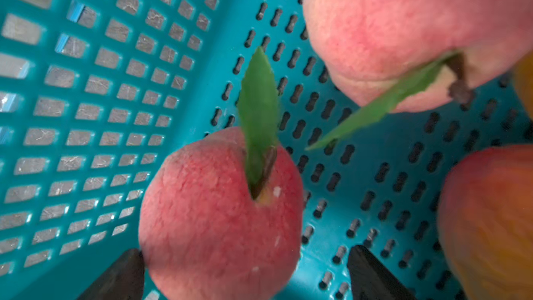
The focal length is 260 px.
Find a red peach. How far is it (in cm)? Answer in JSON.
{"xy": [220, 242], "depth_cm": 8.4}
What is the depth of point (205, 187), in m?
0.087
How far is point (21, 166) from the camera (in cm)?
9.3
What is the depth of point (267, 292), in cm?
9.0
